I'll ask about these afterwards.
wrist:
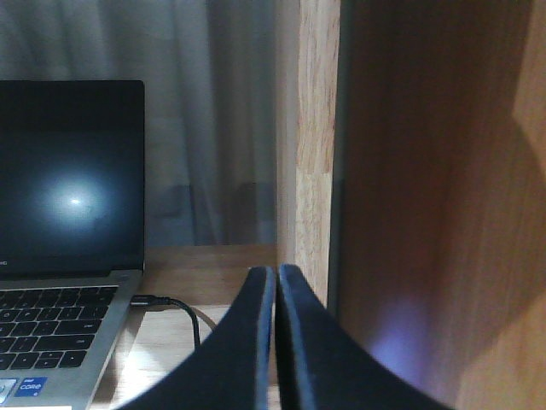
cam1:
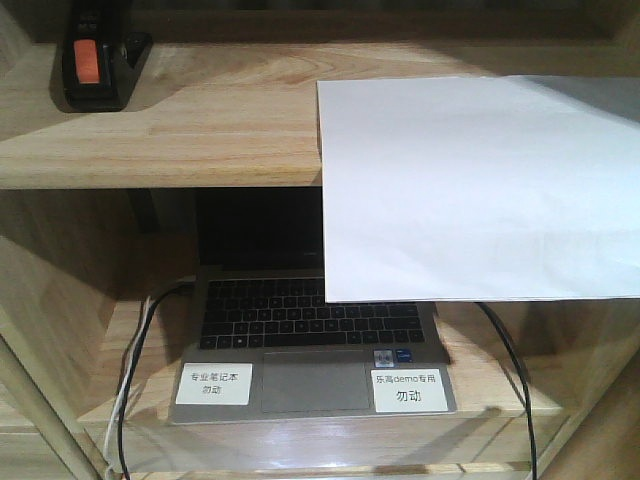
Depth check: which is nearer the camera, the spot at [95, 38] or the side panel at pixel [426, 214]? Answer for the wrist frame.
The side panel at pixel [426, 214] is nearer.
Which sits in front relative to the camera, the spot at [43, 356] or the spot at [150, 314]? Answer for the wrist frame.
the spot at [43, 356]
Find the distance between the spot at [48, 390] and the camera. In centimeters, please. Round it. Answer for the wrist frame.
It's 32 cm away.
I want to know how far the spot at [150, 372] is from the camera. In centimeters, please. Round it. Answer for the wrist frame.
Looks like 37 cm.
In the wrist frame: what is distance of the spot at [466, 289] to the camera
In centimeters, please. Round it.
Its depth is about 32 cm.
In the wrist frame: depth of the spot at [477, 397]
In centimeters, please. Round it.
The depth is 33 cm.
